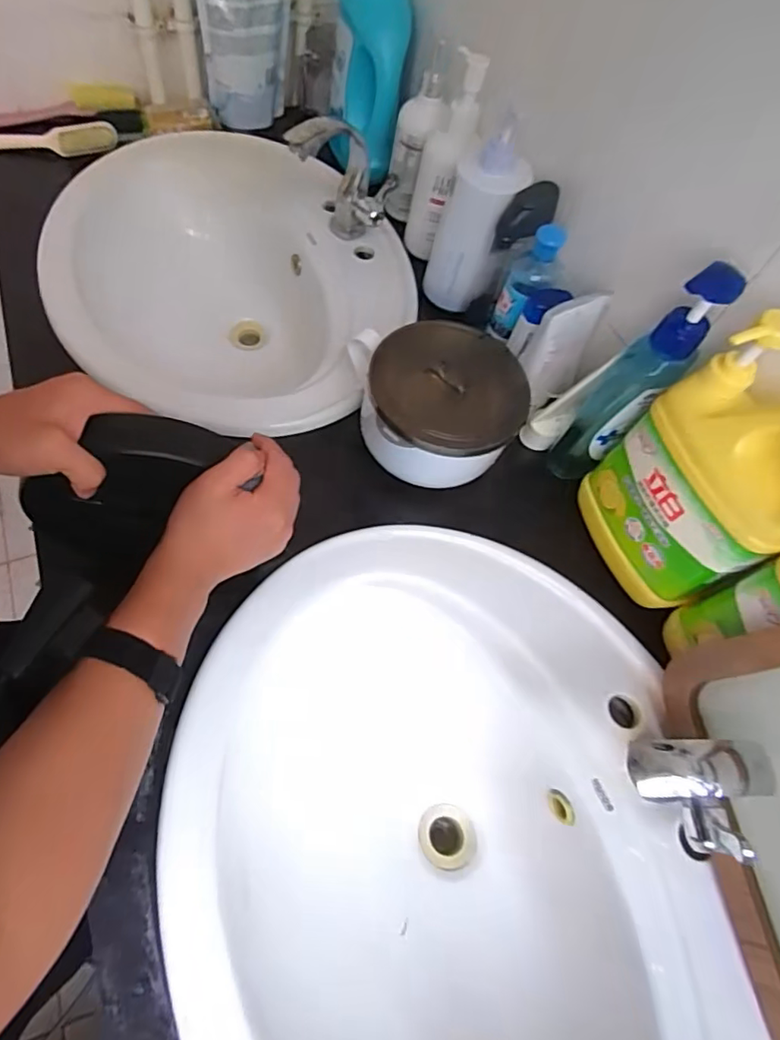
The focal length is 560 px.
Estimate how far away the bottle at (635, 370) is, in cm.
51.1
